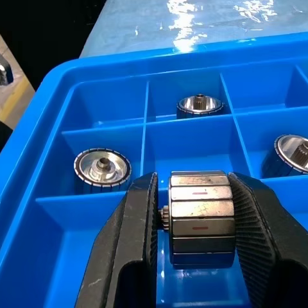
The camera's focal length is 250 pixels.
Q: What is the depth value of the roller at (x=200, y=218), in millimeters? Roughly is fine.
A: Roughly 82mm
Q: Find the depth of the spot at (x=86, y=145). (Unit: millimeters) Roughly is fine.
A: Roughly 155mm
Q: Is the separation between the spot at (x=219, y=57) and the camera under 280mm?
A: Yes
